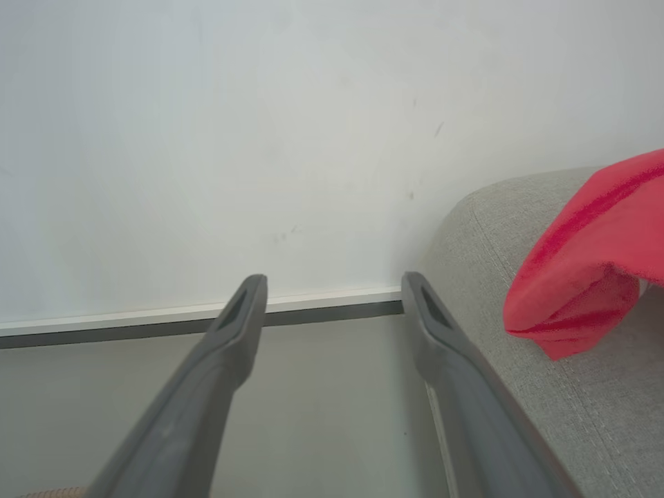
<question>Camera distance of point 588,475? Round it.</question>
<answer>approx. 0.15 meters</answer>
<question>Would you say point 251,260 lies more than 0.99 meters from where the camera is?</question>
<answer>nope</answer>
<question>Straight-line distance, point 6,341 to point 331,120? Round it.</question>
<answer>approx. 0.75 meters</answer>
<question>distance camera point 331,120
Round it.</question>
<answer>approx. 0.41 meters</answer>
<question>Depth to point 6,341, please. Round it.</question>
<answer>approx. 0.64 meters</answer>
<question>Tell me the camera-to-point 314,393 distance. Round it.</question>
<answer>approx. 0.51 meters</answer>
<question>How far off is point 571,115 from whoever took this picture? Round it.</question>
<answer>approx. 0.40 meters</answer>
